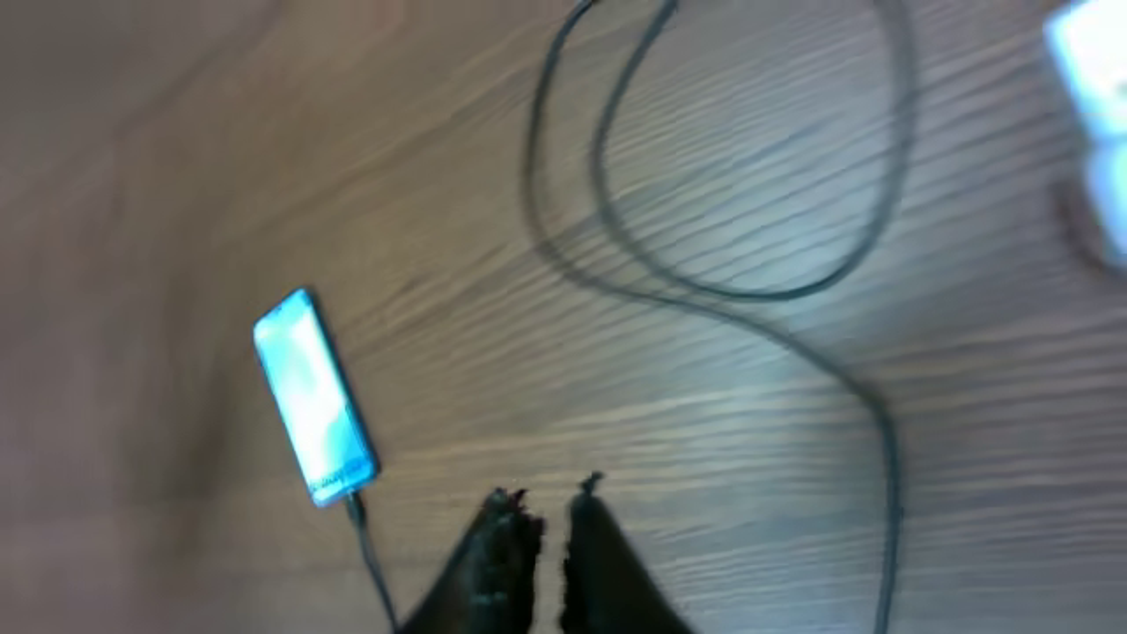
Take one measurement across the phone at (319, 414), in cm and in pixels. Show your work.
True span: about 16.2 cm
Endpoints: (276, 305), (350, 492)
Span in pixels = sqrt((350 - 276)^2 + (492 - 305)^2) = 201 px
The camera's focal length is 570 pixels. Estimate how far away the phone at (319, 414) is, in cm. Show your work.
Distance = focal length * true span / span in pixels = 570 * 16.2 / 201 = 45.9 cm
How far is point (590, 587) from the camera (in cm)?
6.5
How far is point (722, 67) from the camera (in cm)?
30.8
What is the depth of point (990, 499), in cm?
26.1
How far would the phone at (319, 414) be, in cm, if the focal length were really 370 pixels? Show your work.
Distance = focal length * true span / span in pixels = 370 * 16.2 / 201 = 29.8 cm
